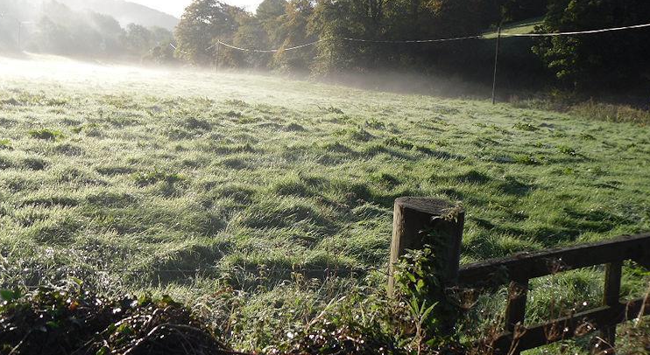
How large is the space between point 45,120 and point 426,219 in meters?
10.9

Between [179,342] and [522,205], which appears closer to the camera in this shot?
[179,342]

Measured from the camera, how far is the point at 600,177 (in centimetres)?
966

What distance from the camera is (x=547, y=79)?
34148mm

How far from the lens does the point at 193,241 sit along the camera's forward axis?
504cm

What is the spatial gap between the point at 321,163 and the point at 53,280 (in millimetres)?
5662

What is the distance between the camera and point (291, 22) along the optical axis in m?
52.3

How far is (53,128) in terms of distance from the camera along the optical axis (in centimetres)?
1030

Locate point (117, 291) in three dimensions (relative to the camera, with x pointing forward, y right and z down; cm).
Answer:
(363, -143, 79)

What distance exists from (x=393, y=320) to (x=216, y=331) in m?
0.80

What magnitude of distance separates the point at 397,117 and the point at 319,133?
20.4 ft

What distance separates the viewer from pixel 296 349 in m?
2.12

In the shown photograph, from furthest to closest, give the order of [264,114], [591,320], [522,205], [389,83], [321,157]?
[389,83]
[264,114]
[321,157]
[522,205]
[591,320]

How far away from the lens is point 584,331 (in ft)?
8.72

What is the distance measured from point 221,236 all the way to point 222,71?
60.7 metres

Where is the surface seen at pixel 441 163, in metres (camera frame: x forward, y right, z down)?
(9.60, 2.13, -0.25)

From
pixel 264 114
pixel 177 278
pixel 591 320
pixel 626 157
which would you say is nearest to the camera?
pixel 591 320

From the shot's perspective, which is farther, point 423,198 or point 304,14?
point 304,14

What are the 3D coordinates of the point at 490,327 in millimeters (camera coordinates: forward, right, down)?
(2607, 818, 744)

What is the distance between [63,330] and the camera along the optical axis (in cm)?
186

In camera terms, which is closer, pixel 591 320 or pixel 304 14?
pixel 591 320

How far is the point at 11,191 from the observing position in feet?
19.5

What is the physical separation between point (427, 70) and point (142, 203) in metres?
35.6
